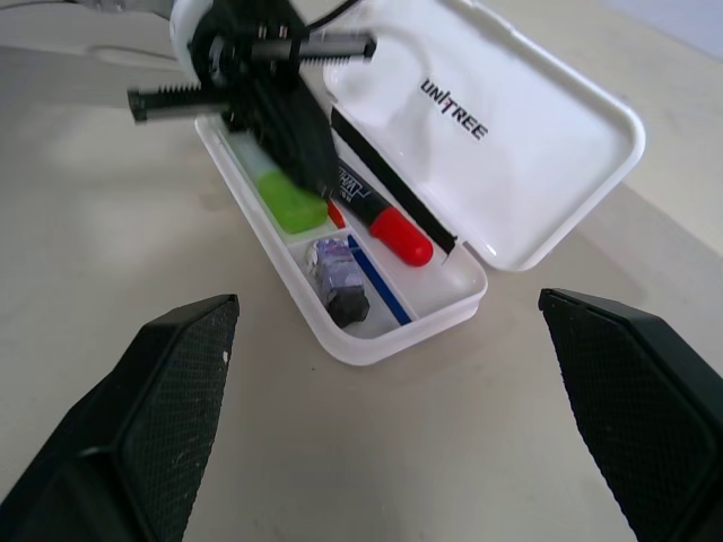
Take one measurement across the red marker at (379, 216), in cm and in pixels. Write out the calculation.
Physical span ≈ 1.5 cm
Edges: (369, 227), (390, 205)
Span in pixels = sqrt((390 - 369)^2 + (227 - 205)^2) = 30 px
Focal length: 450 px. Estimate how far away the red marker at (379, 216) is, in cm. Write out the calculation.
Depth = focal length * physical span / span in pixels = 450 * 1.5 / 30 = 22.5 cm
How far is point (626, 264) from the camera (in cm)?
24.9
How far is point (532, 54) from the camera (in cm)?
19.7
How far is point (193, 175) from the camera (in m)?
0.236
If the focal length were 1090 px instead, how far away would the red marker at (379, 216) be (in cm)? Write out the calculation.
Depth = focal length * physical span / span in pixels = 1090 * 1.5 / 30 = 54.5 cm
